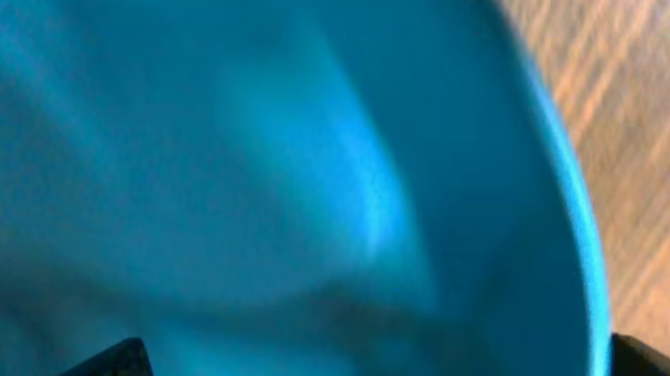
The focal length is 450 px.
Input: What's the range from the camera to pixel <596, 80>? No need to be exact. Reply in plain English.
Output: About 8 centimetres from the camera.
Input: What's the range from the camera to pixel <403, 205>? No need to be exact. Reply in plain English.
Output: About 11 centimetres from the camera.
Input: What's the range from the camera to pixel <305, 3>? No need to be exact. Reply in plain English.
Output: About 9 centimetres from the camera.
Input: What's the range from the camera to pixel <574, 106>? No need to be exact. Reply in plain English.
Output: About 8 centimetres from the camera.
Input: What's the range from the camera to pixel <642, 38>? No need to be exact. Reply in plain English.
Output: About 7 centimetres from the camera.
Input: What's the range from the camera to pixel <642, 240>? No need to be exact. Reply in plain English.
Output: About 9 centimetres from the camera.
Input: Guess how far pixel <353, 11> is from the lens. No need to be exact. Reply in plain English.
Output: I'd estimate 9 centimetres.
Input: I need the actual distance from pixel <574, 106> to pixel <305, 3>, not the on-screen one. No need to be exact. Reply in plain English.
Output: I'd say 6 centimetres.
